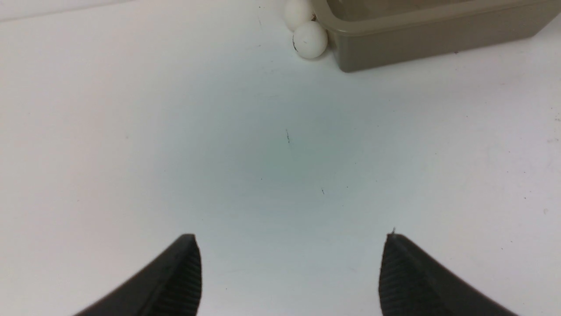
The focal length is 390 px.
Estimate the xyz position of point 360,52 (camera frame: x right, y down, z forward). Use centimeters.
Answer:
(7.9, -11.2, 40.2)

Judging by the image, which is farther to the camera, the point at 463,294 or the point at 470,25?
the point at 470,25

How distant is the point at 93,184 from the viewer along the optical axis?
0.380m

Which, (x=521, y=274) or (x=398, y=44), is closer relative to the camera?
(x=521, y=274)

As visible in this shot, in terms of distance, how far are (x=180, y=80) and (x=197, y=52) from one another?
0.045m

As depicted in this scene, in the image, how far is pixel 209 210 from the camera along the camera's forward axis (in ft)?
1.193

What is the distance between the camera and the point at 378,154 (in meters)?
0.391

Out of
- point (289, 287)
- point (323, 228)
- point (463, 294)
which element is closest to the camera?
point (463, 294)

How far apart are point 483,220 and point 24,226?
41.2 centimetres

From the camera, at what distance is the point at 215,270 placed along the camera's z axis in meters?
0.336

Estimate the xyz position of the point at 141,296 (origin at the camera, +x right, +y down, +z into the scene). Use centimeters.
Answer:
(-2.9, 2.7, 8.1)

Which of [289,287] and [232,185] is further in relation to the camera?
[232,185]

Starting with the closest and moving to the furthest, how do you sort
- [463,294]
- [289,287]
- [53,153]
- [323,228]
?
1. [463,294]
2. [289,287]
3. [323,228]
4. [53,153]

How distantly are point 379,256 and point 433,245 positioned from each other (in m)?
0.049

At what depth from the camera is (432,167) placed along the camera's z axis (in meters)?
0.383

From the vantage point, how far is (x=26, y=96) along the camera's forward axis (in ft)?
1.428

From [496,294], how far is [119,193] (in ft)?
1.116

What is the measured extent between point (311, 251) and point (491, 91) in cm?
26.8

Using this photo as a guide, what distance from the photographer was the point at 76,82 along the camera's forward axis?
0.445m

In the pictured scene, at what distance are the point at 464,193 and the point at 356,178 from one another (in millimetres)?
100

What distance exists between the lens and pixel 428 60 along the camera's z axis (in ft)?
1.487

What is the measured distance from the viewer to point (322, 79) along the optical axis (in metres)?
0.441

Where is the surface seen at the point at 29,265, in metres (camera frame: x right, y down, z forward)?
(-0.217, 0.088, 0.340)
